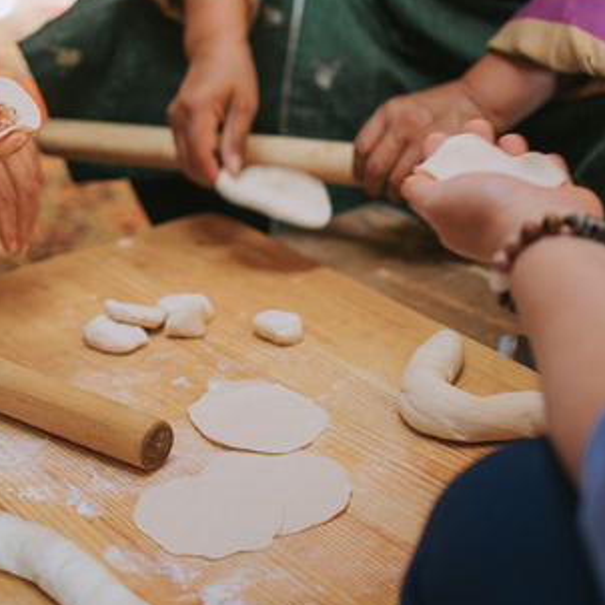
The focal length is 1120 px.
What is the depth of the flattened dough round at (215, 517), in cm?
95.8
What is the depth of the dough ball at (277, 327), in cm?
124.2
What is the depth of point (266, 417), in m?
1.104
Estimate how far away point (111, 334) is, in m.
1.228
